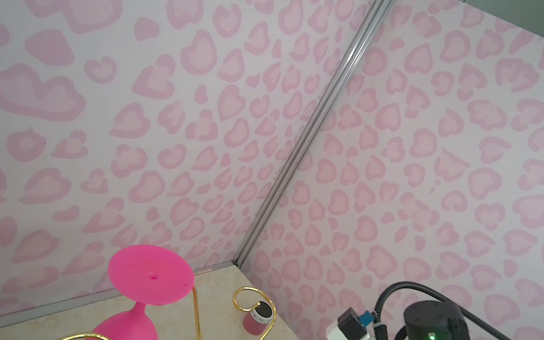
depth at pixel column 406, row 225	28.9 inches
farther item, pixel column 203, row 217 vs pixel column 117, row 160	pixel column 203, row 217
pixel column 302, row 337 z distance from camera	34.5 inches
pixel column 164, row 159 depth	25.1 inches
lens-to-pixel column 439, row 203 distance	27.3 inches
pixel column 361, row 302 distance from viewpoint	30.9 inches
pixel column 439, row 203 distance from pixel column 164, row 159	25.4 inches
